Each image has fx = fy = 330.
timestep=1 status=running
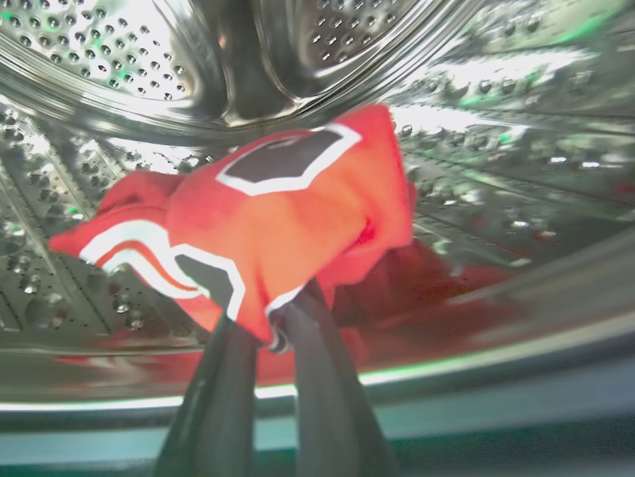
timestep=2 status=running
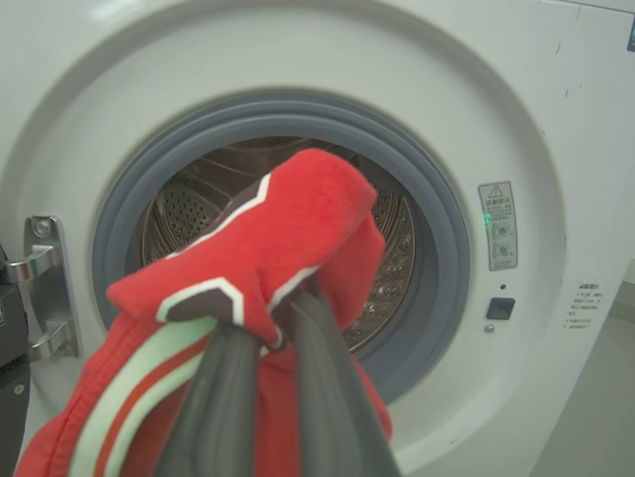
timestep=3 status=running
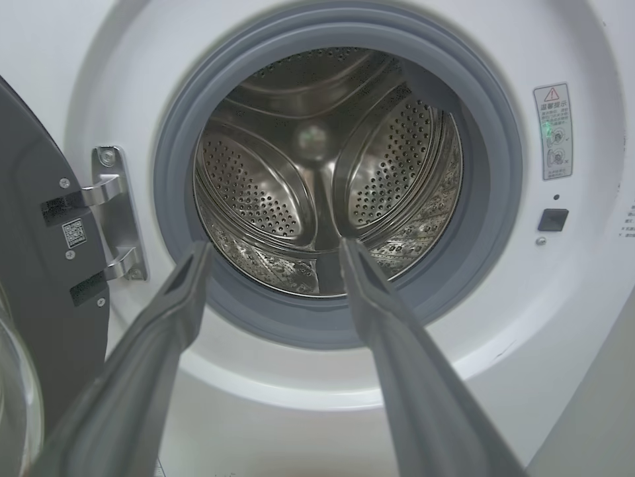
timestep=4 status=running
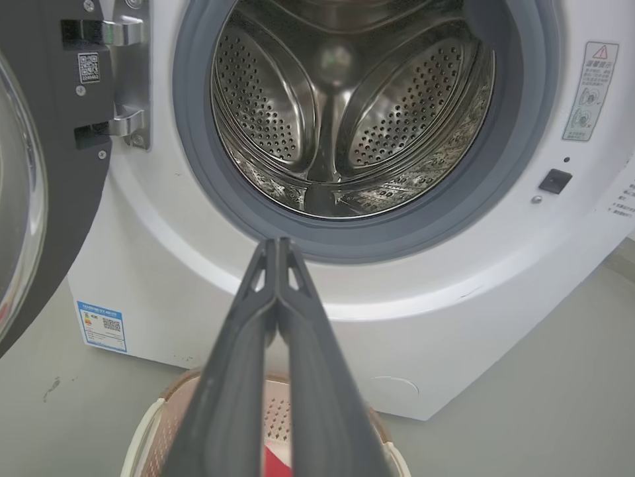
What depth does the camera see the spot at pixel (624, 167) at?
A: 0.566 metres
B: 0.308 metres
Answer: B
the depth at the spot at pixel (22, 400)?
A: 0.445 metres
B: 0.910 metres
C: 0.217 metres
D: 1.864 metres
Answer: A
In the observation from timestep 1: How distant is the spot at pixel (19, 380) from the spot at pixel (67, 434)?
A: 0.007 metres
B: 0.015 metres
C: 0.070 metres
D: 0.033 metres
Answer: D
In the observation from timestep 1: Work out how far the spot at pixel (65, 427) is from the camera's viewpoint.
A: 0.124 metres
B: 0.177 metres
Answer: A
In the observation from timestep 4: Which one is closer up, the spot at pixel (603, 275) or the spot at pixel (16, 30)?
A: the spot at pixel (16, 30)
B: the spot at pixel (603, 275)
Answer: A
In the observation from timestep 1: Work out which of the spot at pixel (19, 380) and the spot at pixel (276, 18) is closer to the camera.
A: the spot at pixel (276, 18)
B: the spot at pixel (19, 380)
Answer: B
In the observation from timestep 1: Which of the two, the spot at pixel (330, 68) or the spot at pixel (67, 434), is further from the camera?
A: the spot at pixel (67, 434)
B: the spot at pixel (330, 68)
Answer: B
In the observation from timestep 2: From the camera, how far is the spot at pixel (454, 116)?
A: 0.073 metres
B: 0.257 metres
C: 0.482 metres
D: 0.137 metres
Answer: B
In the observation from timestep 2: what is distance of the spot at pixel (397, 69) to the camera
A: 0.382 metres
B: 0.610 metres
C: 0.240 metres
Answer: C
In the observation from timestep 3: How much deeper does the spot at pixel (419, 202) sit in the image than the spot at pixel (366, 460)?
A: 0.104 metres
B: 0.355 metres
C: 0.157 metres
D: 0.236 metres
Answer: D
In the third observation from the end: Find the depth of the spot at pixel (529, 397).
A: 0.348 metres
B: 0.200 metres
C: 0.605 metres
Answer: A
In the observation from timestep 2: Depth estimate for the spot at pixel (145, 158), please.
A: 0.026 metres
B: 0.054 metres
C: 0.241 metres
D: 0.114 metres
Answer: C
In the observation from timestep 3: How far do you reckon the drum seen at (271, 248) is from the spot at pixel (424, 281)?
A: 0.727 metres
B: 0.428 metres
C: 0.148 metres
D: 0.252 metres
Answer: B
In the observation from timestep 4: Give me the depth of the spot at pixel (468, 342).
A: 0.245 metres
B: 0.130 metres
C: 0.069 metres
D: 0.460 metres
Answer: D
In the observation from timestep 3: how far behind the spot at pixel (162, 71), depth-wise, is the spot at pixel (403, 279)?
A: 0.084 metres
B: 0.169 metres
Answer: B
